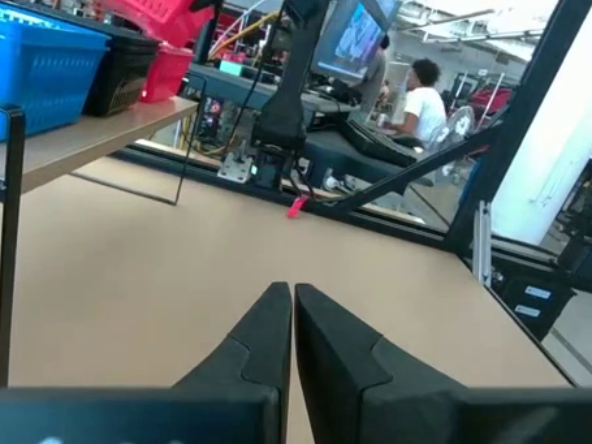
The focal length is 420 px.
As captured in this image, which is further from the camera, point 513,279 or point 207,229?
point 513,279

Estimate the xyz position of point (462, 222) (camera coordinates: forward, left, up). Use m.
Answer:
(0.775, -0.291, 0.000)

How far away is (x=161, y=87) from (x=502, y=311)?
54.4cm

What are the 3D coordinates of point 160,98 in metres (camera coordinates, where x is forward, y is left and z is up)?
(0.496, 0.164, 0.149)

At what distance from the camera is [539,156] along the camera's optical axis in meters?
3.267

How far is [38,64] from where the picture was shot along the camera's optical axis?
22.3cm

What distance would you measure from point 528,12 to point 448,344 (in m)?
4.077

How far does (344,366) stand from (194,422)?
36 millimetres

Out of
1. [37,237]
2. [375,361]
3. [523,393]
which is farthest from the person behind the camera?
[37,237]

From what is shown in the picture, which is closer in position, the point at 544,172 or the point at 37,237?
the point at 37,237

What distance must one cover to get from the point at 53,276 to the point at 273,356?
0.383 m

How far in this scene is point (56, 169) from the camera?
0.236 m

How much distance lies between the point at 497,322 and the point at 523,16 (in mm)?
3951

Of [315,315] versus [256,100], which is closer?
[315,315]

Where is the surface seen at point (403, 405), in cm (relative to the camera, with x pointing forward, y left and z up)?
(4.7, -1.2, -2.0)

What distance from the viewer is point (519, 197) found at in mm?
3394

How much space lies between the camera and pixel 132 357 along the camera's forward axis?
0.318 meters

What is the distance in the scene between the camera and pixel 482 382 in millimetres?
447

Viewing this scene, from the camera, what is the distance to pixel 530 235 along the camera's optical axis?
3474 mm

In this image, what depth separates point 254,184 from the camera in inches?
29.08

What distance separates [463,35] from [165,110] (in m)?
3.956

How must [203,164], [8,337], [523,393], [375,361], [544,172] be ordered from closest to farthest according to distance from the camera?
1. [523,393]
2. [375,361]
3. [8,337]
4. [203,164]
5. [544,172]

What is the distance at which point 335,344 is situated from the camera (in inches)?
2.82
